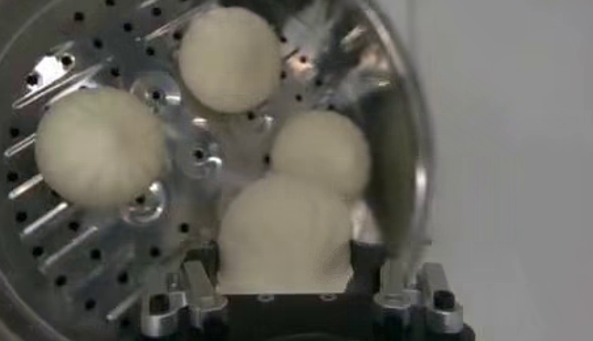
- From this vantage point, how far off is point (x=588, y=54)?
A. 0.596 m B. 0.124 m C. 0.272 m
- A
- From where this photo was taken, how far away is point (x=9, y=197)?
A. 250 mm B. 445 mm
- A
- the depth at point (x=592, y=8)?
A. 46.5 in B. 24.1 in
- B
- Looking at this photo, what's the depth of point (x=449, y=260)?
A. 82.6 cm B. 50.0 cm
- B
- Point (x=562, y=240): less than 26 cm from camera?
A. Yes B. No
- B
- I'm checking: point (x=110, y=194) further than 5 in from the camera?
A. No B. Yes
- B
